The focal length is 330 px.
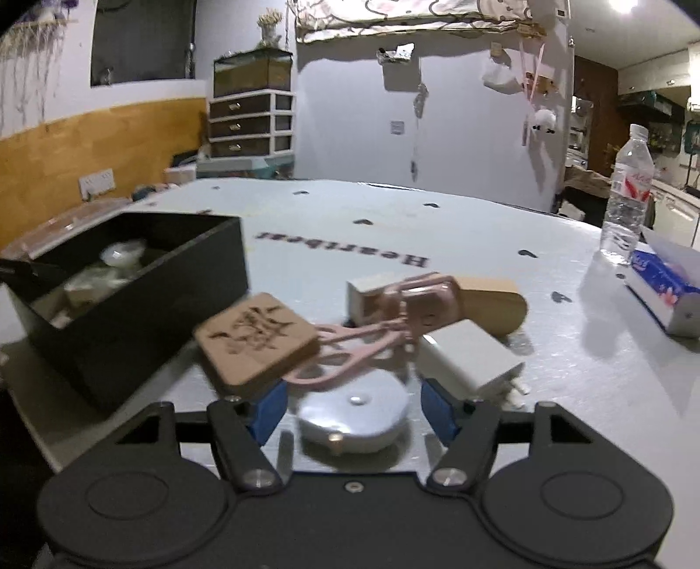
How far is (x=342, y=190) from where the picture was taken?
2.067ft

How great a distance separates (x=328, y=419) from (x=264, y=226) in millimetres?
354

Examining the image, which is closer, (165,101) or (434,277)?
(434,277)

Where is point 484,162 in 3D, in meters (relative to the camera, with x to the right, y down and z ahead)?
(0.488, -0.543, 1.100)

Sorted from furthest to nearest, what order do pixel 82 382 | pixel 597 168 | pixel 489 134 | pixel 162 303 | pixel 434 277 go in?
pixel 597 168, pixel 489 134, pixel 434 277, pixel 162 303, pixel 82 382

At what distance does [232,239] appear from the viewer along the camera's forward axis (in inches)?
9.60

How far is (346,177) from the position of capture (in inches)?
52.28

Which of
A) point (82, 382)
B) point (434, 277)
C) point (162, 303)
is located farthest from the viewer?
point (434, 277)

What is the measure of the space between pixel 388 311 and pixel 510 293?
91mm

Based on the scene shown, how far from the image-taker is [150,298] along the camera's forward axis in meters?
0.17

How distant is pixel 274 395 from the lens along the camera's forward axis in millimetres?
112

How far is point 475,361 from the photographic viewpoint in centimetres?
16.6

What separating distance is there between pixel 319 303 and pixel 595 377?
228 mm

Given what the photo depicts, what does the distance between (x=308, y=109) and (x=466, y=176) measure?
732 millimetres

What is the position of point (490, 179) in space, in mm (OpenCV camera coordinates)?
(514, -482, 1121)

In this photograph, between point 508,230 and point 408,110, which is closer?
point 508,230

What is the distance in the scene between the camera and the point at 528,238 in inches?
17.01

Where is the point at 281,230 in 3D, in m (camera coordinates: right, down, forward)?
(-0.101, -0.099, 0.423)

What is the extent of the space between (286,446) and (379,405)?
0.05 m

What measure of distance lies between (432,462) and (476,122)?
1.24 metres

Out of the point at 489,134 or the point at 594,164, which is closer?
the point at 489,134

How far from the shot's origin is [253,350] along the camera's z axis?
185 mm

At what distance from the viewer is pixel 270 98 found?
1050 mm
